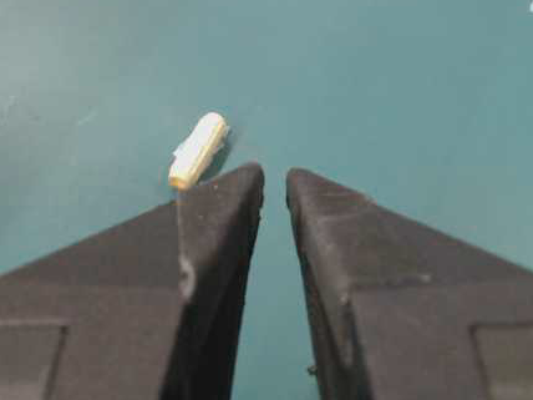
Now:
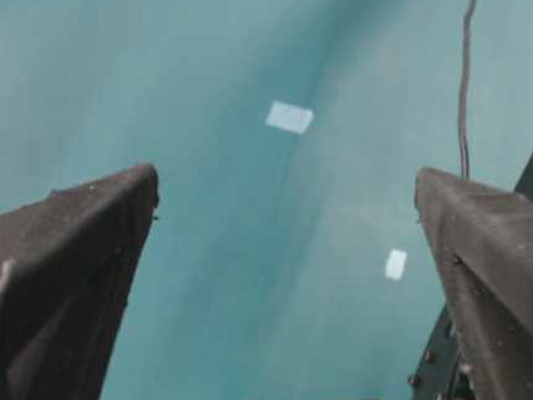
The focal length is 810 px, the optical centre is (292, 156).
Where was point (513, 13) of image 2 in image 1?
out of view
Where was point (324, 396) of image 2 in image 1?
out of view
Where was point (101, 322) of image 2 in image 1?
on the gripper
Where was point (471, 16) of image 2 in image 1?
out of view
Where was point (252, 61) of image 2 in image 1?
out of view
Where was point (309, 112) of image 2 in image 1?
out of view
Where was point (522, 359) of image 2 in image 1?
on the gripper
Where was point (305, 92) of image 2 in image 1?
out of view
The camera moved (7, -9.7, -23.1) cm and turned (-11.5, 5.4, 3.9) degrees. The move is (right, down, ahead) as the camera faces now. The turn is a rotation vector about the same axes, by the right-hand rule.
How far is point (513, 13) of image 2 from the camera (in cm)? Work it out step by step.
Same point in image 1: out of view, so can't triangulate
Depth by eye ~ 60.5 cm
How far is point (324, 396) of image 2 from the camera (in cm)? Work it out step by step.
Same point in image 1: out of view, so can't triangulate
Depth by eye ~ 46.1 cm
